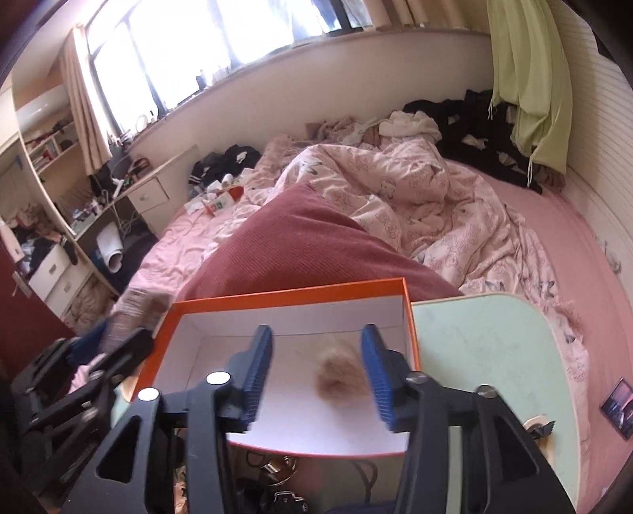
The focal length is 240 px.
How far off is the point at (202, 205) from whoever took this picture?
approximately 1158 millimetres
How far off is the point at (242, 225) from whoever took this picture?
approximately 367 millimetres
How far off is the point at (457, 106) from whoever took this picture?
approximately 774 millimetres
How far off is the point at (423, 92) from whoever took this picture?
approximately 839 millimetres
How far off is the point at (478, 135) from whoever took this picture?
approximately 747 millimetres
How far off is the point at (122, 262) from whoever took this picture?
approximately 1272 millimetres
